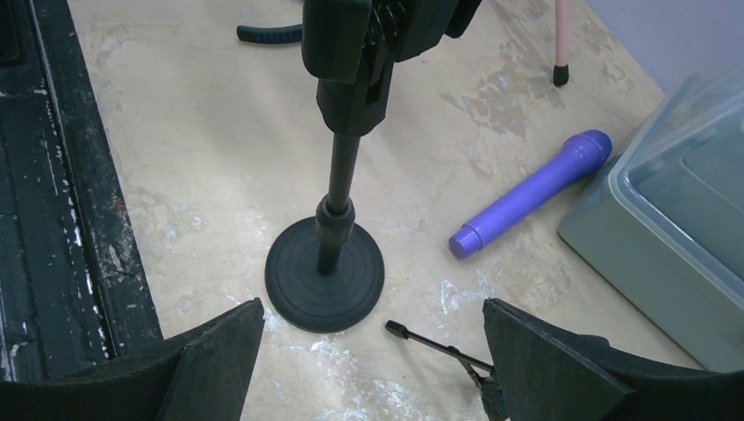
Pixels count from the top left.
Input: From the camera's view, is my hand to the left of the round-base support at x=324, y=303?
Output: No
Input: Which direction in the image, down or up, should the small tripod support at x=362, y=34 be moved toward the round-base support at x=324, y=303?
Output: Down
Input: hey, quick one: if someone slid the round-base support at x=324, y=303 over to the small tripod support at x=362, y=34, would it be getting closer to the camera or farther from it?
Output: Closer
